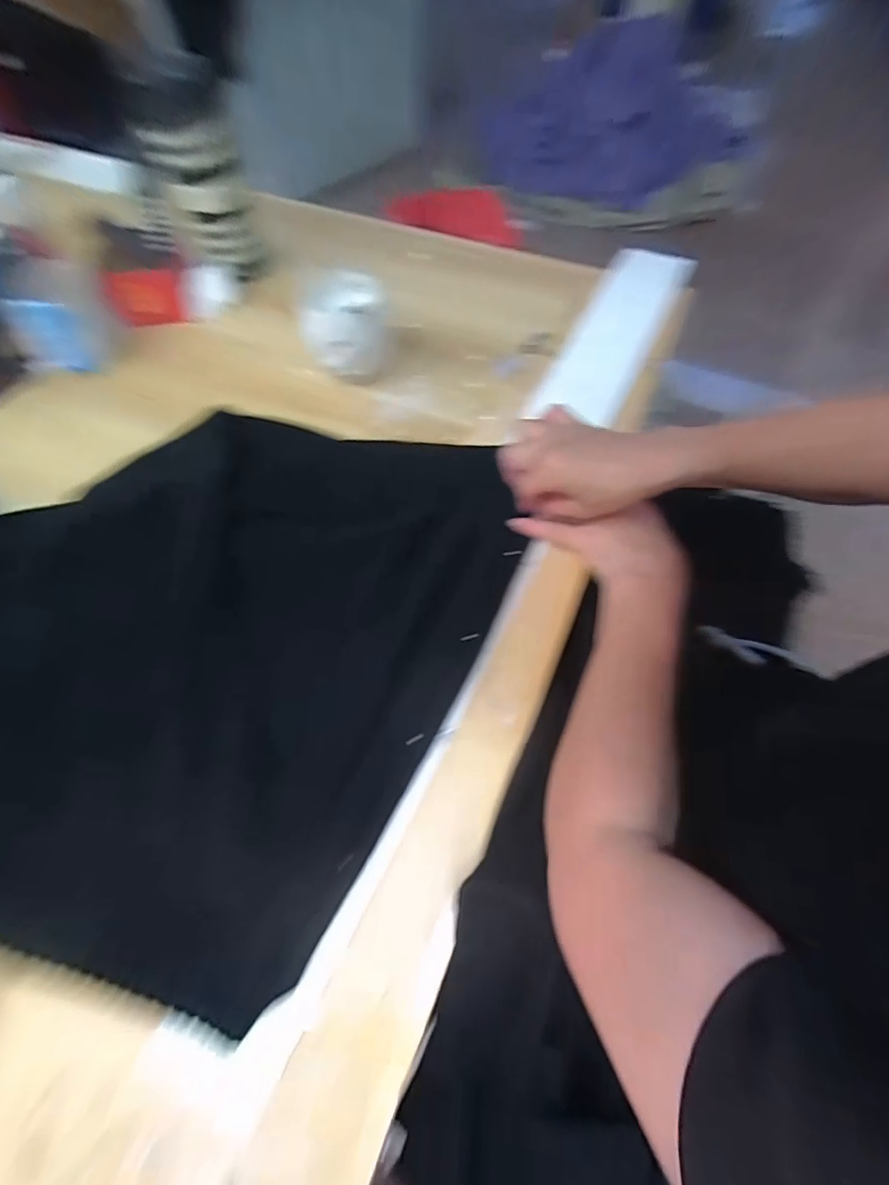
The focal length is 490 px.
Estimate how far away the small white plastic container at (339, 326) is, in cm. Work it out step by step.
Edges: (348, 270), (348, 382)
Actual size ~ 11.8 cm
Apparent size = 382 - 270 = 112 px
Distance = focal length * actual size / apparent size = 490 * 11.8 / 112 = 51.6 cm
